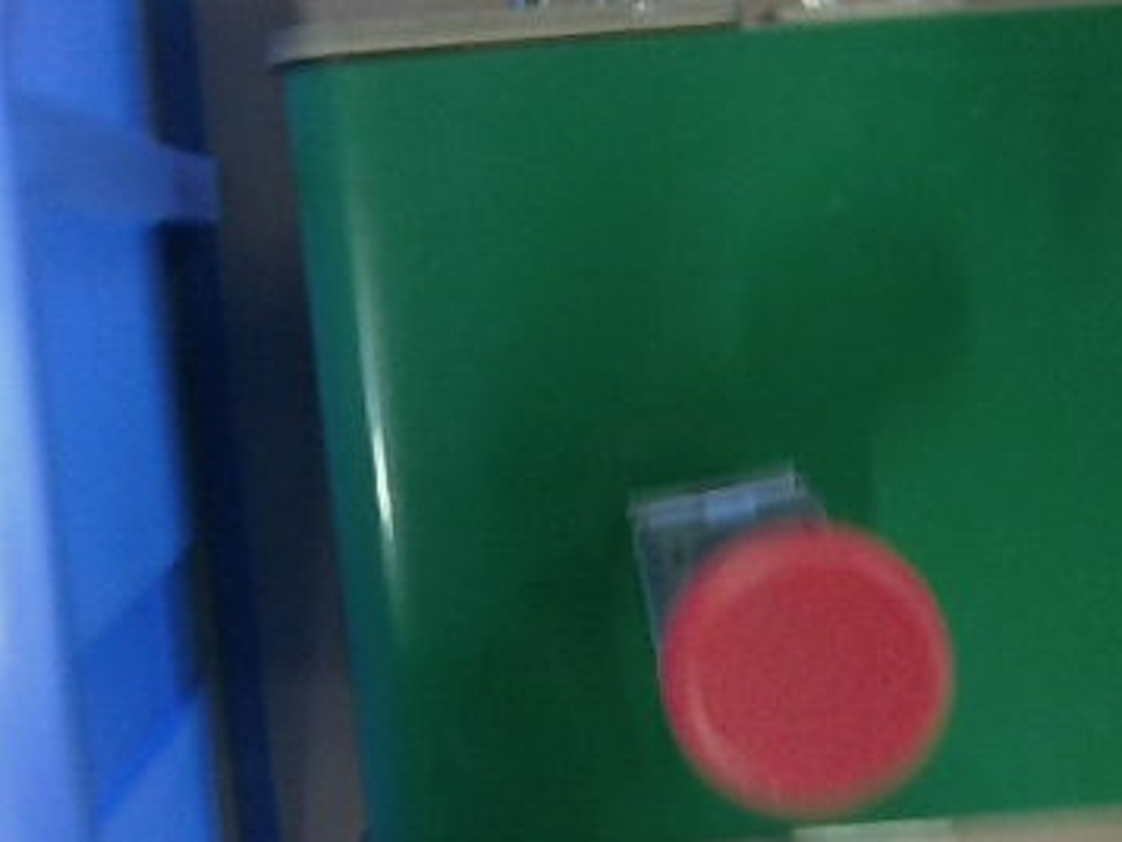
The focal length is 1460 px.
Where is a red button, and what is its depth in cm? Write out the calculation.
Pixel: (809, 648)
Edges: (806, 526), (806, 818)
Apparent size = 818 − 526 = 292 px
Physical size ≈ 4.3 cm
Depth = focal length × physical size ÷ apparent size = 1460 × 4.3 ÷ 292 = 21.5 cm
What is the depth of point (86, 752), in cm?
20.1
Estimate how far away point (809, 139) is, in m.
0.253
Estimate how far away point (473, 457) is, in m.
0.260
